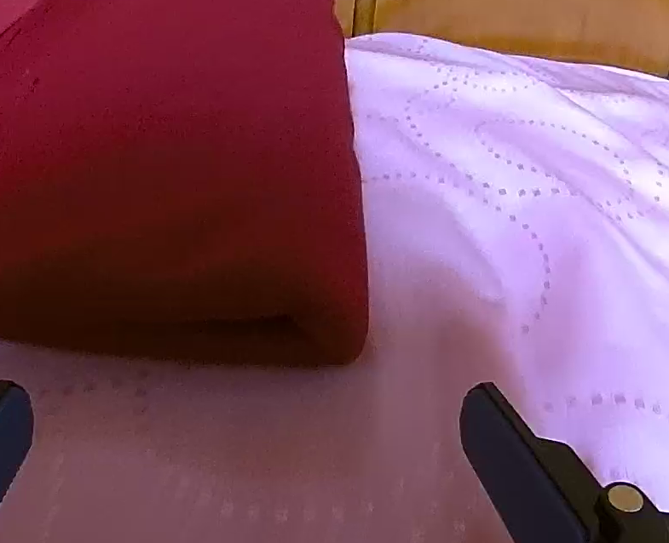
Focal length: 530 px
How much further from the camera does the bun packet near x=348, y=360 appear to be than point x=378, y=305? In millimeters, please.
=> no bun packet in view
Which is farther out, the bedspread near x=632, y=226 or point x=467, y=330?
=> the bedspread near x=632, y=226
Is point x=471, y=49 out past 200 mm from the camera? Reply YES or NO.
=> YES
the depth at point x=431, y=101? In millimeters, please.
=> 334 mm
